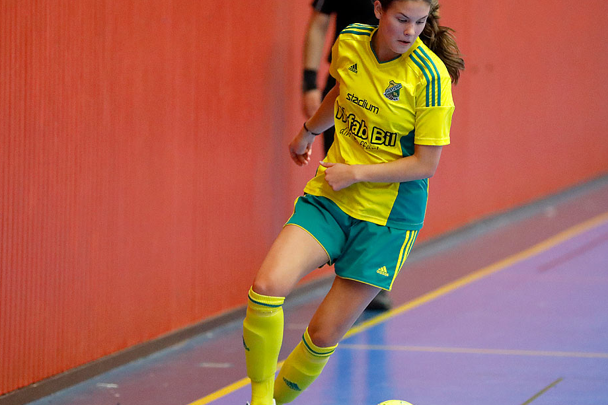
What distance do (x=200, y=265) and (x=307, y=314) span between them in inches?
51.5

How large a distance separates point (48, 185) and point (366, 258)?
2.27 m

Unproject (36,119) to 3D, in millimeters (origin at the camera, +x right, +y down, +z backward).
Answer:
(-1160, -358, -10975)

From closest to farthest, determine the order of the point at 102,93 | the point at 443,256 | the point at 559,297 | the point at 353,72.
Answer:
the point at 353,72 < the point at 102,93 < the point at 559,297 < the point at 443,256

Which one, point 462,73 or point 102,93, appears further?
point 462,73

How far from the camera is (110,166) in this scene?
1207 centimetres

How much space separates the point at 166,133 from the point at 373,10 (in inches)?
71.9

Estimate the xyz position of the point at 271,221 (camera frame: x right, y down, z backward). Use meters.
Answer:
(-0.20, 0.11, -15.17)

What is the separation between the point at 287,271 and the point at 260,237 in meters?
5.71

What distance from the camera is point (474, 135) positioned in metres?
21.0

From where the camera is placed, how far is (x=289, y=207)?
1560 centimetres

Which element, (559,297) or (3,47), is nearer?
(3,47)

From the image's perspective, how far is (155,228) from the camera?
12.9 metres

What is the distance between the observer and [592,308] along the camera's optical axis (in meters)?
15.1

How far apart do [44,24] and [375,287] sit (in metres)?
2.31

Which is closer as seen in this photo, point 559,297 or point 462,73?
point 559,297

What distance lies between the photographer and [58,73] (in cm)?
1124

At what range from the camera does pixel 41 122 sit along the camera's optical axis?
36.2 feet

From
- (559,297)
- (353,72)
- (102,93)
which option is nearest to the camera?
(353,72)

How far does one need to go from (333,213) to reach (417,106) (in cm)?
58

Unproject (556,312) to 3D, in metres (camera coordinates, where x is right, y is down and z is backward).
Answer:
(1.49, 0.65, -14.91)

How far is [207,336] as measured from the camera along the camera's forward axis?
1374 cm

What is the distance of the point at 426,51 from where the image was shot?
30.4 feet
